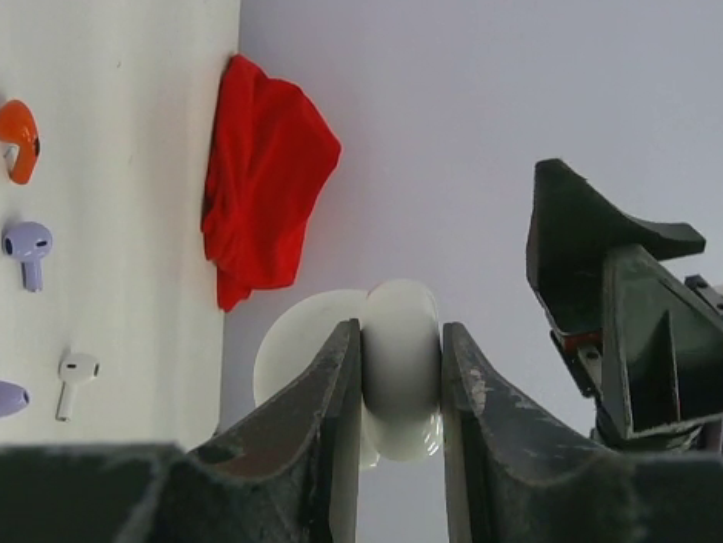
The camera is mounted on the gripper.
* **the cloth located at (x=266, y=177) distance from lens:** 26.6 in
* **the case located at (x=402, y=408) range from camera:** 5.6 in
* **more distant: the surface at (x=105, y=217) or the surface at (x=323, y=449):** the surface at (x=105, y=217)
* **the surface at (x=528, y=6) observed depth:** 30.4 in
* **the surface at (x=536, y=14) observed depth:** 30.5 in
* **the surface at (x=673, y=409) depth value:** 9.5 in
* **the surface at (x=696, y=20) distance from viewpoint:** 30.8 in
